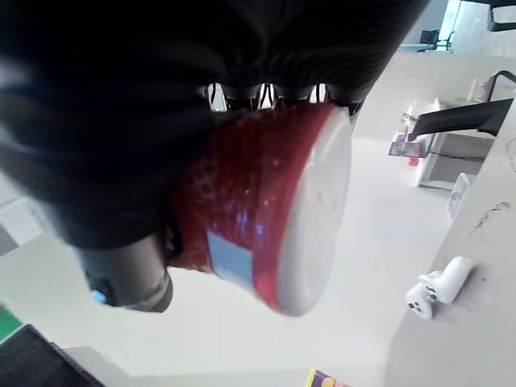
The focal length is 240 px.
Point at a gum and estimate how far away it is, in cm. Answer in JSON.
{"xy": [266, 218], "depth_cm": 6.3}
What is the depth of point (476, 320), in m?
0.36
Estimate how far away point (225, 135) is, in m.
0.07
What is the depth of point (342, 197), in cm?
9.2
